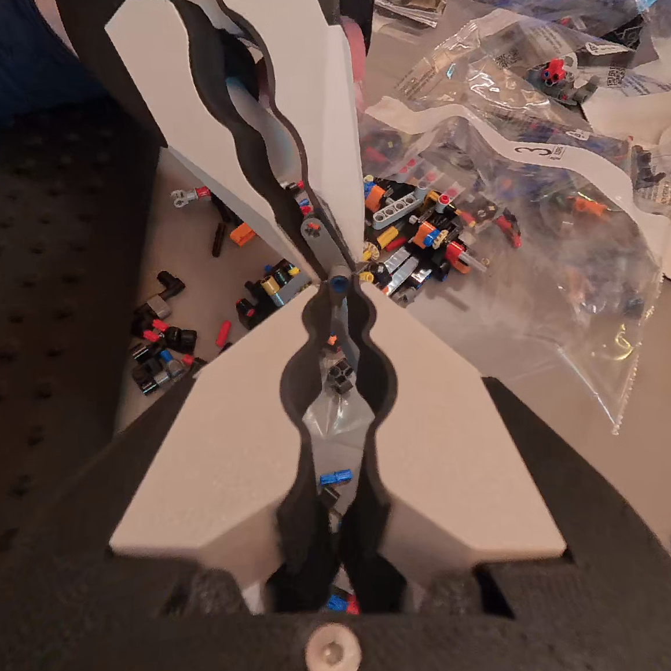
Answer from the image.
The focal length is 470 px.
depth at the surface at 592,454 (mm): 247
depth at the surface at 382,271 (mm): 255
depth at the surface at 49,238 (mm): 265
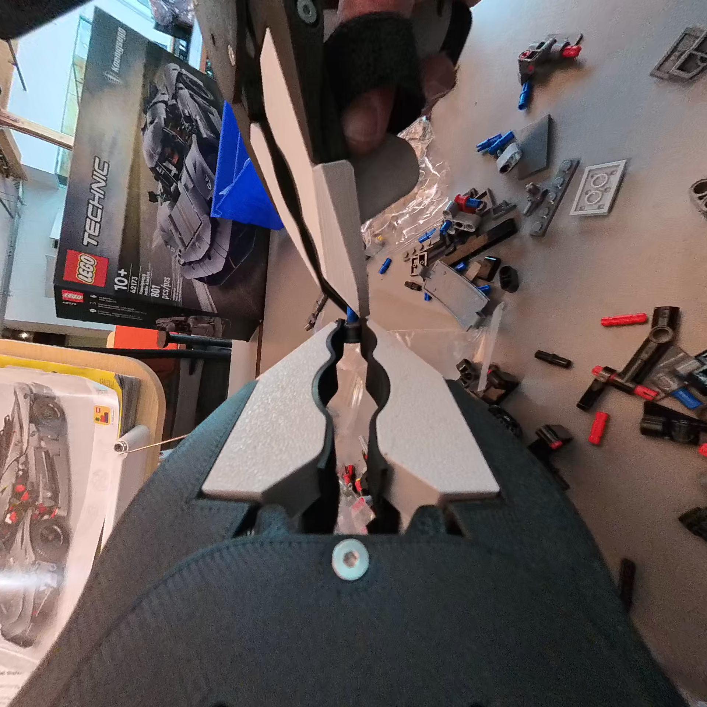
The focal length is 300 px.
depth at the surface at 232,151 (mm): 457
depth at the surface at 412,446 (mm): 73
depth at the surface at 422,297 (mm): 238
